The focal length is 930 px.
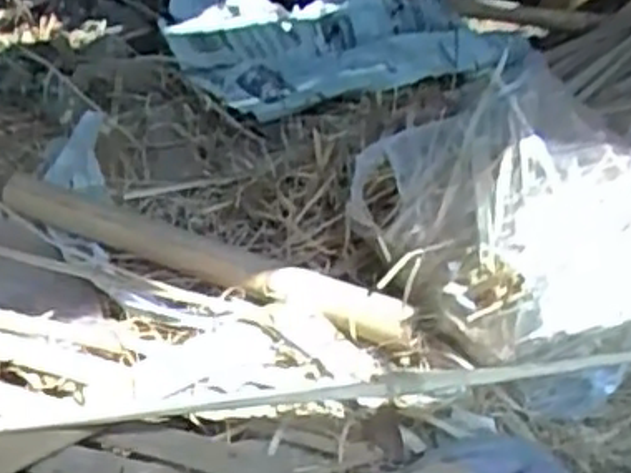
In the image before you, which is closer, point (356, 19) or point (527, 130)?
point (527, 130)

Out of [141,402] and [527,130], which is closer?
[141,402]

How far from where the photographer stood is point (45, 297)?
2.834ft

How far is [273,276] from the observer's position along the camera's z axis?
90.7 cm

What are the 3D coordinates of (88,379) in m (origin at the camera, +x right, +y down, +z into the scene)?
(-0.188, 0.119, 0.750)

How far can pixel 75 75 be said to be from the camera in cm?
122.2

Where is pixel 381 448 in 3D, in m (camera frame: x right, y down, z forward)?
(0.055, 0.183, 0.811)

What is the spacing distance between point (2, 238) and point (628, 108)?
785 millimetres

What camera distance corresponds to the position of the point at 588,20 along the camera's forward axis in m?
1.49

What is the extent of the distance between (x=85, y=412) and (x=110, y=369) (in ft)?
0.26

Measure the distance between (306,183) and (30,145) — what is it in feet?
1.17

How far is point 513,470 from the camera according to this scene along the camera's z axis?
2.483ft

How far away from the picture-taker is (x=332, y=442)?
0.78 meters

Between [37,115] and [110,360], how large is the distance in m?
0.46

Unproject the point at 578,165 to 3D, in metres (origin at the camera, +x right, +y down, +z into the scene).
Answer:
(0.217, -0.059, 0.837)

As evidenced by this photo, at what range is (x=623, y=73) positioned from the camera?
140.3 centimetres

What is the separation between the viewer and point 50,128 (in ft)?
3.63

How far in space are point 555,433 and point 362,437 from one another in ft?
0.52

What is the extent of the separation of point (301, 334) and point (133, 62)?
1.856ft

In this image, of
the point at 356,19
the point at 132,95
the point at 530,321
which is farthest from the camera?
the point at 356,19

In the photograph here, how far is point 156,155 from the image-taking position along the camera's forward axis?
3.729 ft

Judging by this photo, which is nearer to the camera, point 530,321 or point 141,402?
point 141,402

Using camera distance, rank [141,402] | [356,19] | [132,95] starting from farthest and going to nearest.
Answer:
[356,19] → [132,95] → [141,402]
